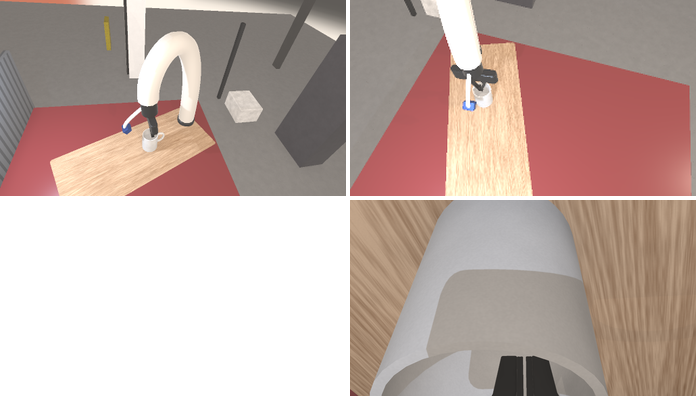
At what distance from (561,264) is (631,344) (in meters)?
0.118

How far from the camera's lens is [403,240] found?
0.485ft

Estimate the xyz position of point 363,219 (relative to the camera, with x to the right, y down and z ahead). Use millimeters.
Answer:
(-71, -35, 141)

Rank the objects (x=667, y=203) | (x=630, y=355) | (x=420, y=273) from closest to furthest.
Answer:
(x=420, y=273), (x=667, y=203), (x=630, y=355)

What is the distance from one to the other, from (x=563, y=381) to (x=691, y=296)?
3.81 inches

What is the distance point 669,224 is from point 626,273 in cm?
3.1

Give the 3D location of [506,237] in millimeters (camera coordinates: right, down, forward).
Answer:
(-5, -19, 101)

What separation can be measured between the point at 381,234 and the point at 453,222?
5.0 centimetres

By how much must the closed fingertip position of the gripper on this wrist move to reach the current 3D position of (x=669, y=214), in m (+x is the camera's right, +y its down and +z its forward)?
(0.064, -0.063, 0.019)

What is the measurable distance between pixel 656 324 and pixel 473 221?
0.131 m

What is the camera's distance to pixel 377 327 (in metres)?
0.188

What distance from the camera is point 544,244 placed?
0.105 metres

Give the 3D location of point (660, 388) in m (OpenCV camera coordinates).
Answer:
(0.101, 0.067, 0.234)

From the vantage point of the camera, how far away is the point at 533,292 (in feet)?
0.277

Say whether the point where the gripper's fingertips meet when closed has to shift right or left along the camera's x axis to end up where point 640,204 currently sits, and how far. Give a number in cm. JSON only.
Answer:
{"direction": "right", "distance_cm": 5.0}

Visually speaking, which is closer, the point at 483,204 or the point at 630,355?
the point at 483,204

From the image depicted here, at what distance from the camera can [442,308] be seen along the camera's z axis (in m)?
0.079

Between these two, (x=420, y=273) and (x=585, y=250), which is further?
(x=585, y=250)

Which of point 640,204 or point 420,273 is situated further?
point 640,204

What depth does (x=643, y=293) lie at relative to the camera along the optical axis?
171 millimetres

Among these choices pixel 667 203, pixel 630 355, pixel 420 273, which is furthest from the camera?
pixel 630 355

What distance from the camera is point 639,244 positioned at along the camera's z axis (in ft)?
0.491

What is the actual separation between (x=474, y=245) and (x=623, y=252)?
0.084 m

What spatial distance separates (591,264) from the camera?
0.516 ft

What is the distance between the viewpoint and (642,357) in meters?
0.208

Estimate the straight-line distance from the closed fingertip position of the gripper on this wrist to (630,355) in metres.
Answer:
0.112
